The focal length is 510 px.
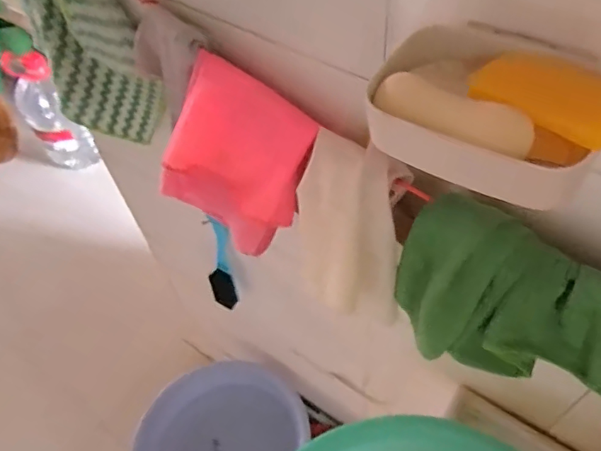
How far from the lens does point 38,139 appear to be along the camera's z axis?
1945 millimetres

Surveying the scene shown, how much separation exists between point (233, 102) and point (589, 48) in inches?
11.26

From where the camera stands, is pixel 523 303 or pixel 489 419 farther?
pixel 489 419

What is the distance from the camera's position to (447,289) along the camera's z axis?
1.193ft

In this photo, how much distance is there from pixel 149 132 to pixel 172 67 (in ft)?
0.641

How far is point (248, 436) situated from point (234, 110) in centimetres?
85.8

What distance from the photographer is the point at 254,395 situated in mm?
1121

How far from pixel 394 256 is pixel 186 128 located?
0.679 ft

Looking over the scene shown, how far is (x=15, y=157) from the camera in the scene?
203.9cm

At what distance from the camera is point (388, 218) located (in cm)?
38.6

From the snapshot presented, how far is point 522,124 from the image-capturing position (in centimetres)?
24.1

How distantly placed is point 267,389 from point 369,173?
861mm

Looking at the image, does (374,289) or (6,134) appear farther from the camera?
(6,134)

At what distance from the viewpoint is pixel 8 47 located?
1.793 metres

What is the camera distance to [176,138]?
45.2cm

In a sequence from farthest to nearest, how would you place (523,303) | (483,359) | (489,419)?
(489,419), (483,359), (523,303)

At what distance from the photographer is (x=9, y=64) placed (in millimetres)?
1835

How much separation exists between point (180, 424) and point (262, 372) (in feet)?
0.627

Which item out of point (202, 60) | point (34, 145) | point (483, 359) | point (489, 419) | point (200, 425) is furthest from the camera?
point (34, 145)

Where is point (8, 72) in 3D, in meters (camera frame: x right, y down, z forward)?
(-0.991, -0.525, 1.880)

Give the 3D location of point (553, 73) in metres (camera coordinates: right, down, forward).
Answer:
(0.131, -0.079, 0.253)

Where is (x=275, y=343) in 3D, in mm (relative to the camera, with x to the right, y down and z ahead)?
(-52, 256, 1127)
